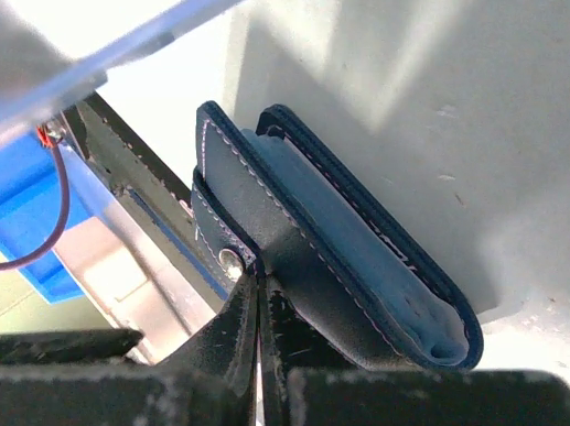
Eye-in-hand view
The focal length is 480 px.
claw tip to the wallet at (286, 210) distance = 5.1 cm
